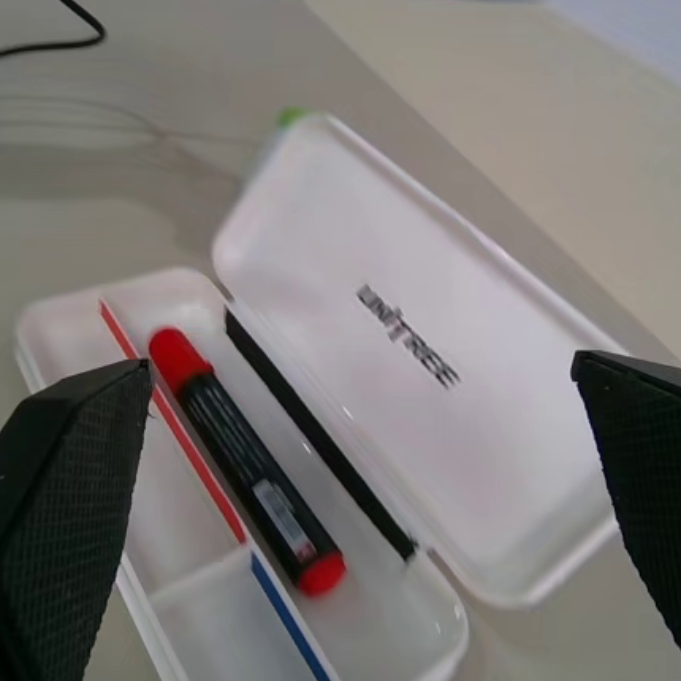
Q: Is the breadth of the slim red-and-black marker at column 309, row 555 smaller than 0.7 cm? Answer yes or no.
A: no
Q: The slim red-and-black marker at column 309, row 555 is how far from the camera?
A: around 20.5 cm
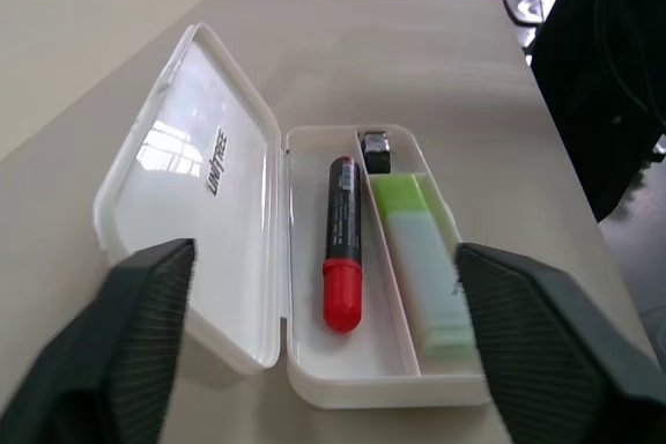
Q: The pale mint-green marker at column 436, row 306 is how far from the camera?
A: around 19.3 cm
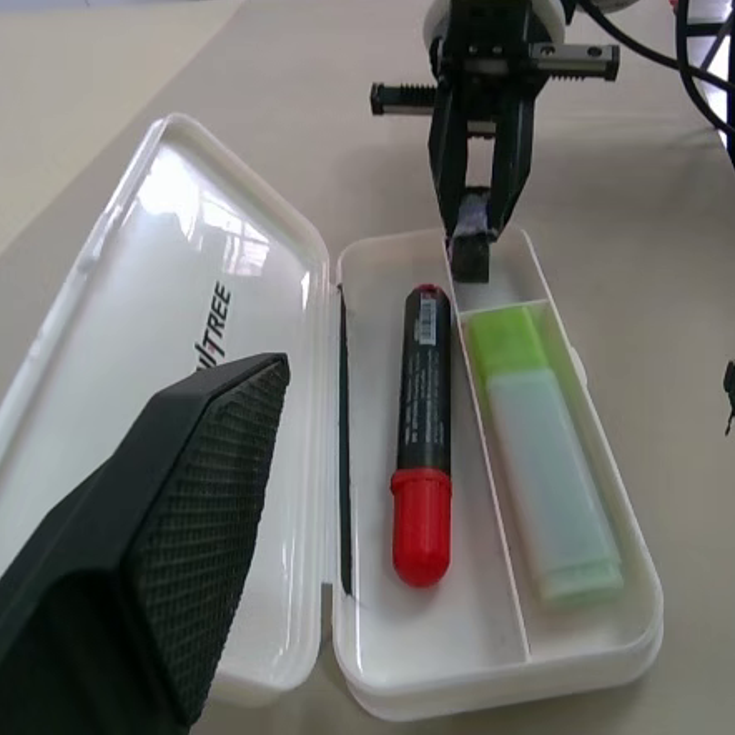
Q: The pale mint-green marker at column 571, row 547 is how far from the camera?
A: around 18.3 cm
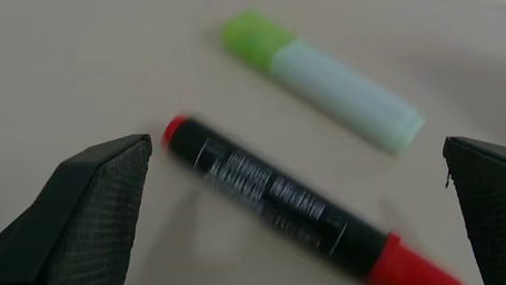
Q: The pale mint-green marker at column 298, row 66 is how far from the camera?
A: around 17.6 cm
